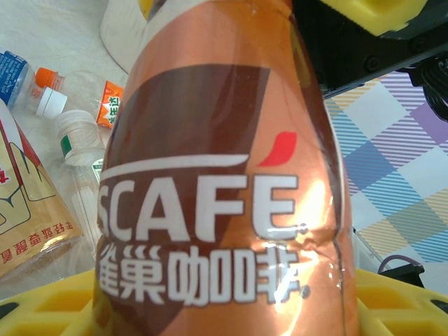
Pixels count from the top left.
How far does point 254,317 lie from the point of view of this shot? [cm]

4.4 cm.

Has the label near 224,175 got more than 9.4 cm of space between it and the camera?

No.

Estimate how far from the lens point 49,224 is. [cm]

18.9 cm.

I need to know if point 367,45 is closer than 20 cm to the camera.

Yes.

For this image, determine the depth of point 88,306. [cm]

6.2 cm.

